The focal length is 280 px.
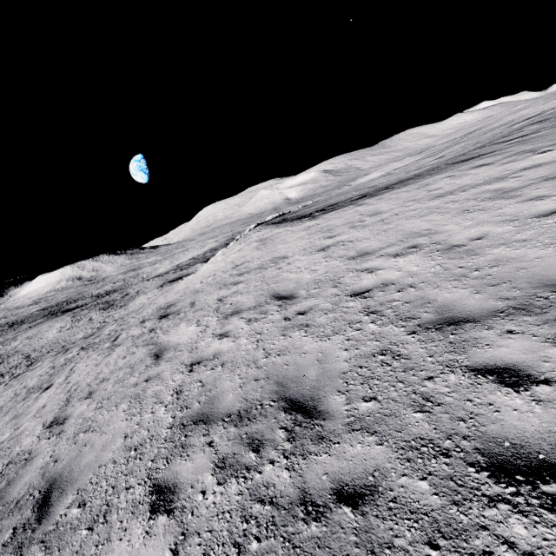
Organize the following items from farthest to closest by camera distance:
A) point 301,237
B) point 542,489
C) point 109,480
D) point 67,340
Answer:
point 67,340, point 301,237, point 109,480, point 542,489

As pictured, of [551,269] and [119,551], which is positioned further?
[551,269]

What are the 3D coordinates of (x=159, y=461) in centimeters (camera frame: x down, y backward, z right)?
(258, -391, -167)

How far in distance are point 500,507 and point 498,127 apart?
26.0 metres

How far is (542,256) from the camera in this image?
14.9ft

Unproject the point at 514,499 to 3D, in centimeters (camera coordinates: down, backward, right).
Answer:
(160, -201, 171)

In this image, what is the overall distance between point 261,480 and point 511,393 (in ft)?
8.84

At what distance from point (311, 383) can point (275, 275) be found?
6.03 metres

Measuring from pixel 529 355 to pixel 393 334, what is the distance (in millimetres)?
1613

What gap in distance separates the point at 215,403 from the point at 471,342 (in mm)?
3891

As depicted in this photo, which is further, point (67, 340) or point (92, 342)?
point (67, 340)

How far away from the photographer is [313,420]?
136 inches

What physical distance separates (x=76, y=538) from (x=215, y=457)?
70.8 inches

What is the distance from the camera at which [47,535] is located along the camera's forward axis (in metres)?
3.53

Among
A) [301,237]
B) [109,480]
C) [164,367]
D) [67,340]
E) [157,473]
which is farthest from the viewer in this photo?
[67,340]

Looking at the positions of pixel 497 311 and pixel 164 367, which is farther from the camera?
pixel 164 367

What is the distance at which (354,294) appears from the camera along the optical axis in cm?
613

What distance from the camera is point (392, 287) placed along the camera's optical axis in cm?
570

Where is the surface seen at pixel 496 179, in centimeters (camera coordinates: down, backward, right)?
(-307, -866, 680)

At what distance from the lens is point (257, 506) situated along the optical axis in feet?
8.96

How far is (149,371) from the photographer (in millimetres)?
7348

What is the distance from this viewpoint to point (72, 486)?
4.27 metres

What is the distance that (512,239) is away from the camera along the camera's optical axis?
5422 mm
